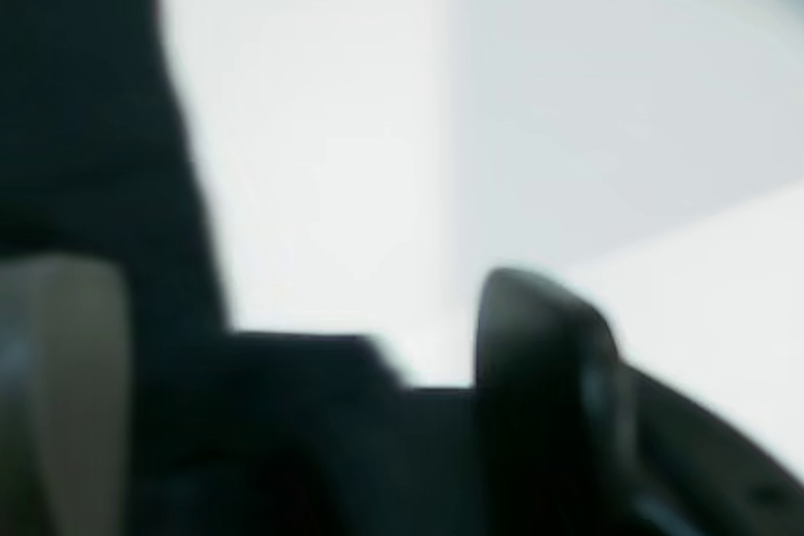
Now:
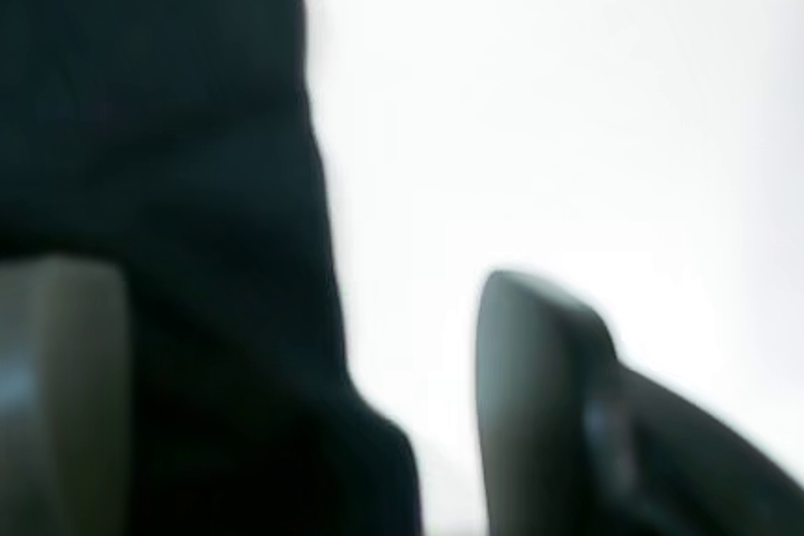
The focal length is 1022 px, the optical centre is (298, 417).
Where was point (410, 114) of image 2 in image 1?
[218, 127]
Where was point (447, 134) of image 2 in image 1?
[243, 138]
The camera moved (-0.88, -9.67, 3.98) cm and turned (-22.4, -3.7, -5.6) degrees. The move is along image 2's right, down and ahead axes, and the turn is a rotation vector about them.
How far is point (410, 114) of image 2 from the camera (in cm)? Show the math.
Match in image 1: (218, 127)
Lens distortion: small
Corrected for the turn = (218, 127) rotated by (22.4, 3.7, 5.6) degrees = (332, -392)
Disparity in y = -392 - 114 = -506 px
Pixels from centre = -392 - 417 = -809 px
Depth = (focal length × move down - pixels from centre × move ahead) / disparity = (1022 × (-9.67) - (-809) × 3.98) / (-506) = (-9882.74 - (-3219.82)) / (-506) = -6662.92 / (-506) = 13.2 cm
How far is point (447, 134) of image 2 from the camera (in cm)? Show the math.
Match in image 1: (243, 138)
Lens distortion: small
Corrected for the turn = (243, 138) rotated by (22.4, 3.7, 5.6) degrees = (361, -373)
Disparity in y = -373 - 134 = -507 px
Pixels from centre = -373 - 417 = -790 px
Depth = (focal length × move down - pixels from centre × move ahead) / disparity = (1022 × (-9.67) - (-790) × 3.98) / (-507) = (-9882.74 - (-3144.2)) / (-507) = -6738.54 / (-507) = 13.3 cm
